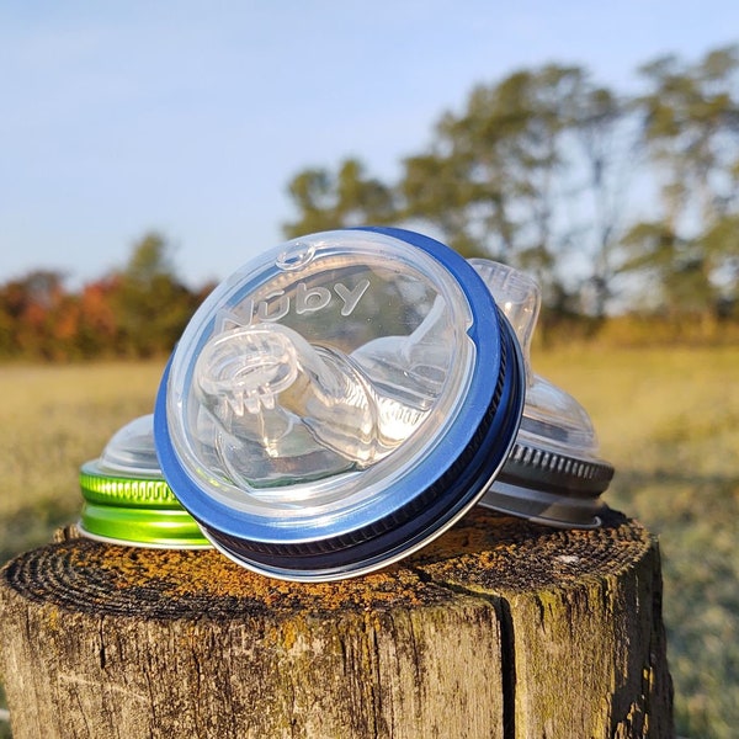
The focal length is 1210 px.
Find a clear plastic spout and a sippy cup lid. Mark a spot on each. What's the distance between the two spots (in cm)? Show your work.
Clear plastic spout: at (317, 397), depth ~ 22.9 cm
Sippy cup lid: at (339, 402), depth ~ 23.3 cm
Gap in the image plane ~ 0.4 cm
Depth gap = 23.3 - 22.9 = 0.4 cm
Straight-line distance = sqrt(gap in the image plane**2 + depth gap**2) = sqrt(0.4**2 + 0.4**2) = 0.6 cm
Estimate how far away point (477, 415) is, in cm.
21.7
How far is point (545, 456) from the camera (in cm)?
24.7
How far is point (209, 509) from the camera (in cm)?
22.4
